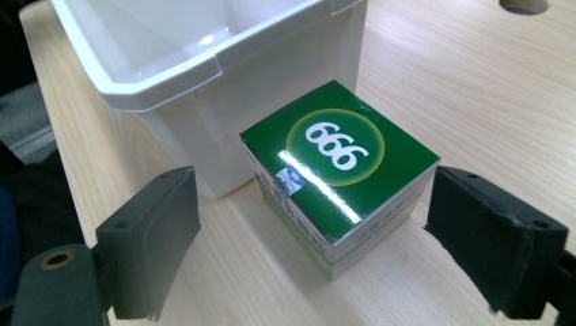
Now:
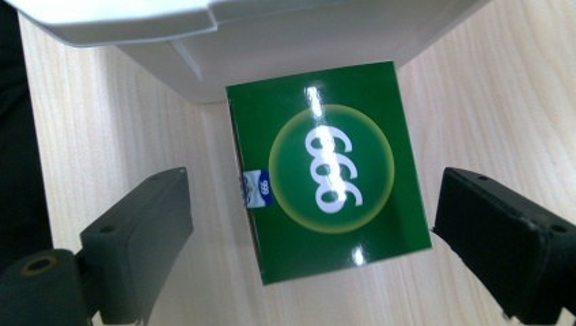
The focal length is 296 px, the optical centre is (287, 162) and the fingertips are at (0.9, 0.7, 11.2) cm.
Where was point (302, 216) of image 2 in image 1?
[330, 180]
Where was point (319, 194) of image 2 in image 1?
[335, 161]
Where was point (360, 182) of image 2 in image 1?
[358, 142]
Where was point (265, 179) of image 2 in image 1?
[292, 171]
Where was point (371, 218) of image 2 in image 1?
[380, 161]
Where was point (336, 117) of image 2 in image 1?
[320, 116]
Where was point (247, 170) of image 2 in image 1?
[277, 172]
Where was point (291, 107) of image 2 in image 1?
[288, 123]
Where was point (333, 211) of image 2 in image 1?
[351, 166]
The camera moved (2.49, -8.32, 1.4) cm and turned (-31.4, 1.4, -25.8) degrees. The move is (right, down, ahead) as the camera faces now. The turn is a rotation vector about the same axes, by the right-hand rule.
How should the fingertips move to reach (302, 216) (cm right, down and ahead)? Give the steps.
In image 1: (330, 180)
Lens distortion: small
With the camera's turn undone = (330, 180) rotated by (31.4, -1.4, 25.8) degrees = (353, 30)
Parallax in y = 30 − 216 = -186 px
Pixels from centre = 30 − 162 = -132 px
Depth = (focal length × move down − pixels from centre × move ahead) / parallax = (296 × (-8.32) − (-132) × 1.4) / (-186) = (-2462.72 − (-184.8)) / (-186) = -2277.92 / (-186) = 12.2 cm
Right of the camera = (x − centre x) × depth / focal length = (302 − 287) × 12.2 / 296 = 0.6 cm
Down from the camera = (y − centre y) × depth / focal length = (216 − 162) × 12.2 / 296 = 2.2 cm
From the fingertips = (right, down, depth) − fingertips = (0.6, 2.2, 12.2) − (0.9, 0.7, 11.2) = (-0.3, 1.5, 1.0) cm
Between the fingers? no
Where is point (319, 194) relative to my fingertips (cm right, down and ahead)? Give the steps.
In image 1: (335, 161)
Lens distortion: small
With the camera's turn undone = (335, 161) rotated by (31.4, -1.4, 25.8) degrees = (369, 12)
Parallax in y = 12 − 194 = -182 px
Pixels from centre = 12 − 162 = -150 px
Depth = (focal length × move down − pixels from centre × move ahead) / parallax = (296 × (-8.32) − (-150) × 1.4) / (-182) = (-2462.72 − (-210)) / (-182) = -2252.72 / (-182) = 12.4 cm
Right of the camera = (x − centre x) × depth / focal length = (319 − 287) × 12.4 / 296 = 1.3 cm
Down from the camera = (y − centre y) × depth / focal length = (194 − 162) × 12.4 / 296 = 1.3 cm
From the fingertips = (right, down, depth) − fingertips = (1.3, 1.3, 12.4) − (0.9, 0.7, 11.2) = (0.4, 0.6, 1.2) cm
Between the fingers? maybe
